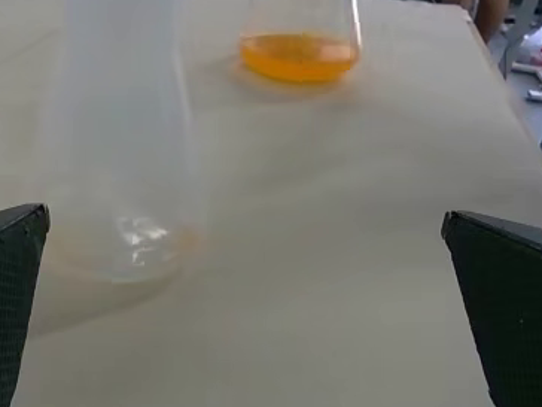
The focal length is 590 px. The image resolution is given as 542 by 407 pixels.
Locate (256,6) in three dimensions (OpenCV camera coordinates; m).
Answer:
(-0.011, -0.141, 0.417)

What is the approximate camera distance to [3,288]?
0.078m

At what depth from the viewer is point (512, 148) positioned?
40.6cm

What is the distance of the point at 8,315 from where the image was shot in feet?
0.261

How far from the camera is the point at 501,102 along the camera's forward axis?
1.590ft

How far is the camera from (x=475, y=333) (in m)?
0.097

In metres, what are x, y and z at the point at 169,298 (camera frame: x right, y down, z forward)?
(-0.039, 0.036, 0.219)

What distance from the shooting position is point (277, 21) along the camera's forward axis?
407mm

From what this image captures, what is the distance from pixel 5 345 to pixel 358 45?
391mm

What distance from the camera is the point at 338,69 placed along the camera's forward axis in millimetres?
427

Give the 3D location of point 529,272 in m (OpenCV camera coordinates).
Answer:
(0.034, 0.009, 0.082)

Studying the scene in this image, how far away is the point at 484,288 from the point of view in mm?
93

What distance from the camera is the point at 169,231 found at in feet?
0.775
